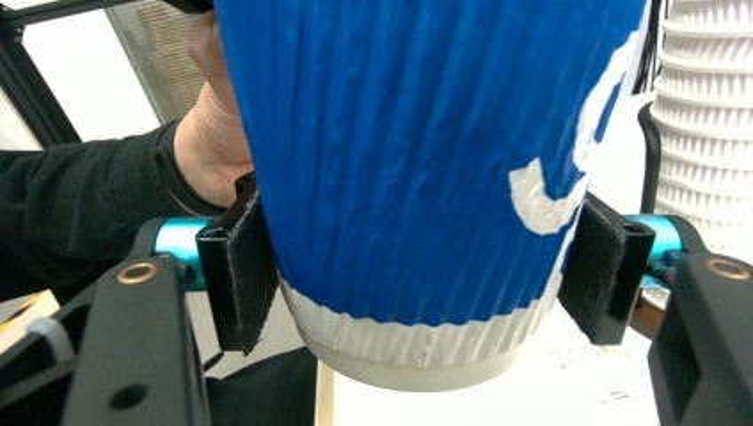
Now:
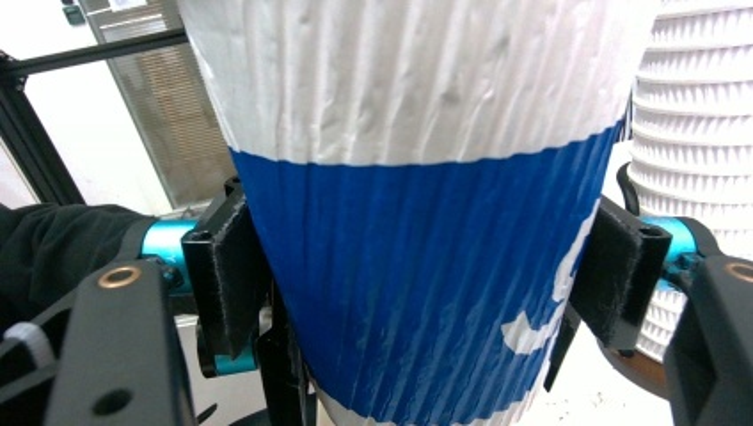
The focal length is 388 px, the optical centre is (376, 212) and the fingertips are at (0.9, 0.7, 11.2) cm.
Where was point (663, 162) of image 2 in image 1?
[689, 95]
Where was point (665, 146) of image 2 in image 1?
[692, 77]
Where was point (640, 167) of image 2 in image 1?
[664, 103]
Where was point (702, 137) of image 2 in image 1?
[731, 64]
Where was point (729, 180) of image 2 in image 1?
out of view
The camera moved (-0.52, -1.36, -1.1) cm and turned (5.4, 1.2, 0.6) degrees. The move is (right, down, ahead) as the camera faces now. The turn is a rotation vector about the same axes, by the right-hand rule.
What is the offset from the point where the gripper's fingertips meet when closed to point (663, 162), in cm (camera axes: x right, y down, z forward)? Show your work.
Match in image 1: (689, 95)
Lens distortion: small
With the camera's turn undone = (689, 95) rotated by (-5.4, -1.2, -0.6) degrees = (668, 132)
Parallax in y = 132 - 162 = -30 px
Pixels from centre = 132 - 212 = -80 px
Depth = (focal length · move down - pixels from centre · move ahead) / parallax = (388 · (-1.36) - (-80) · (-1.1)) / (-30) = (-527.68 - 88) / (-30) = -615.68 / (-30) = 20.5 cm
Right of the camera = (x - centre x) · depth / focal length = (663 - 376) · 20.5 / 388 = 15.2 cm
Down from the camera = (y - centre y) · depth / focal length = (162 - 212) · 20.5 / 388 = -2.6 cm
Offset = (right, down, depth) - fingertips = (15.2, -2.6, 20.5) - (0.9, 0.7, 11.2) = (14.3, -3.3, 9.3) cm
Between the fingers? no
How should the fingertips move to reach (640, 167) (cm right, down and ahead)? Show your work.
Match in image 1: (664, 103)
Lens distortion: small
With the camera's turn undone = (664, 103) rotated by (-5.4, -1.2, -0.6) degrees = (645, 140)
Parallax in y = 140 - 167 = -27 px
Pixels from centre = 140 - 212 = -72 px
Depth = (focal length · move down - pixels from centre · move ahead) / parallax = (388 · (-1.36) - (-72) · (-1.1)) / (-27) = (-527.68 - 79.2) / (-27) = -606.88 / (-27) = 22.5 cm
Right of the camera ≈ 15.5 cm
Down from the camera ≈ -2.6 cm
Offset = (right, down, depth) - fingertips = (15.5, -2.6, 22.5) - (0.9, 0.7, 11.2) = (14.6, -3.3, 11.3) cm
Between the fingers? no
